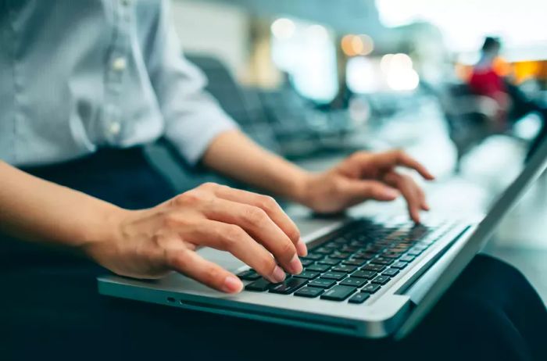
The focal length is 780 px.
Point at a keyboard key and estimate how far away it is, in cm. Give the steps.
Position in the image: (288, 286)
Edges: (269, 291), (307, 280)
Size in pixels = √((307 − 269)² + (291 − 280)²) = 40 px
True size ≈ 3.2 cm
Distance from the camera = focal length × true size ÷ size in pixels = 780 × 3.2 ÷ 40 = 62.4 cm
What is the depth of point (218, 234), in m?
0.664
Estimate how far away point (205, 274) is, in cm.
63.1
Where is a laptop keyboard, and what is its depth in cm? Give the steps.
Position in the image: (353, 262)
Edges: (247, 290), (450, 227)
Size in pixels = √((450 − 247)² + (290 − 227)²) = 213 px
True size ≈ 19.6 cm
Distance from the camera = focal length × true size ÷ size in pixels = 780 × 19.6 ÷ 213 = 71.8 cm
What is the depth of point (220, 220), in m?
0.688
